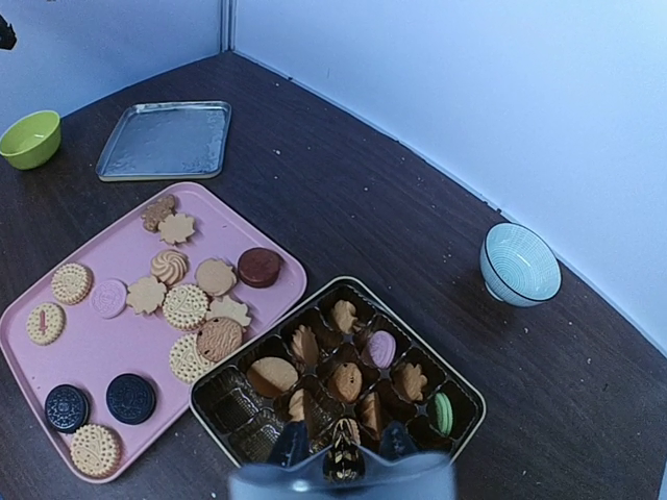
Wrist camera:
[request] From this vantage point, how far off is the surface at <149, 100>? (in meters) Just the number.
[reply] 0.532
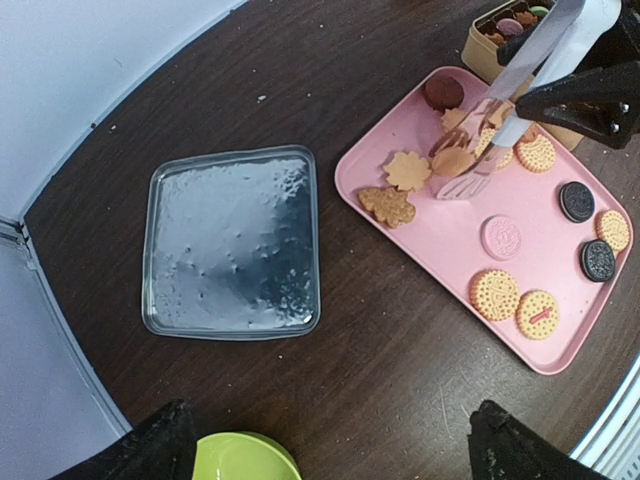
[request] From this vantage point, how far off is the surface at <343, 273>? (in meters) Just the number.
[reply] 0.310
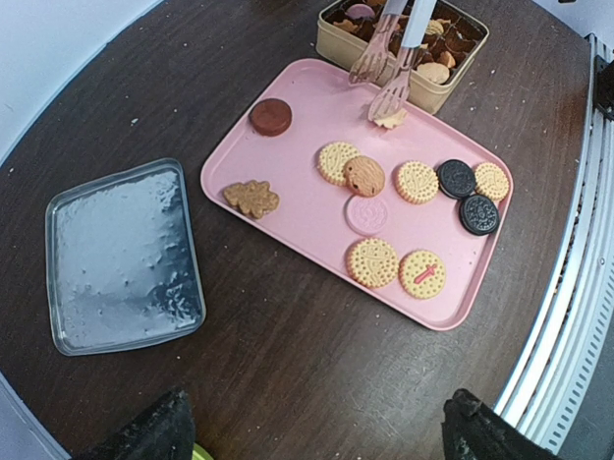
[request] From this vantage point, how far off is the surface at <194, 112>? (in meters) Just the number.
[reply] 0.363
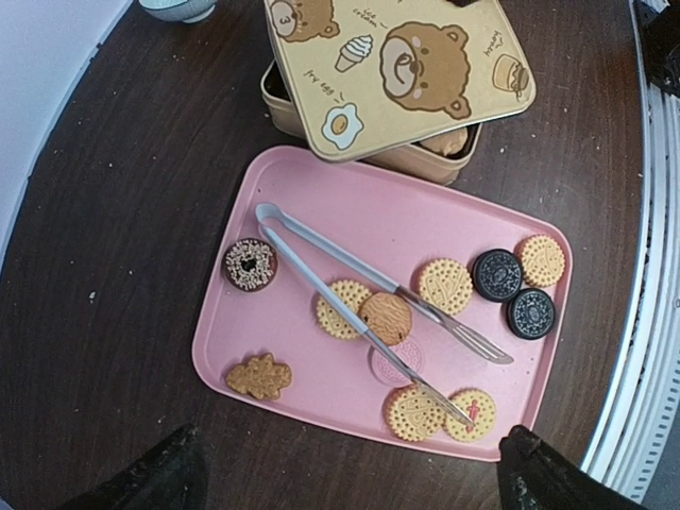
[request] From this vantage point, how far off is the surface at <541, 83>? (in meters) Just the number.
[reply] 0.324
